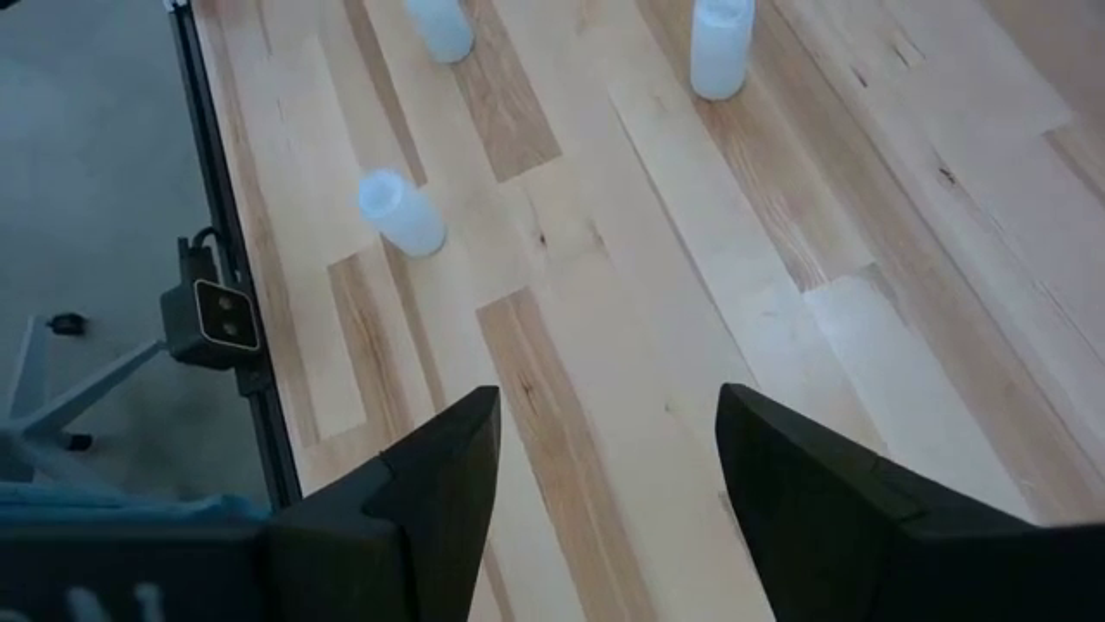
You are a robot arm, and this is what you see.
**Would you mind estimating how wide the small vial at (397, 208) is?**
~3.4 centimetres

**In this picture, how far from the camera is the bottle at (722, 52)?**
~31.2 centimetres

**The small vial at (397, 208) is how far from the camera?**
~31.3 centimetres

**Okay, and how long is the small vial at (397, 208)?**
~6.3 centimetres

